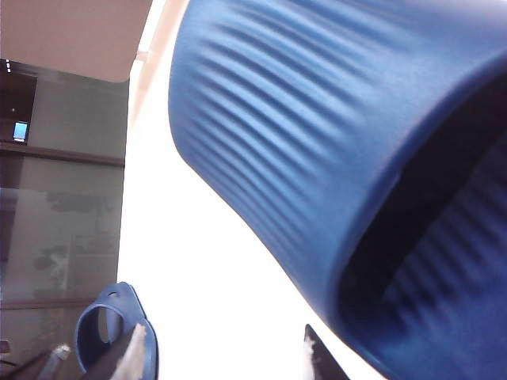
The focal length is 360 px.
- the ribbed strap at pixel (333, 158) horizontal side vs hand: right
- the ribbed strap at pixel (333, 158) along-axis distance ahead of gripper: 0.6 inches
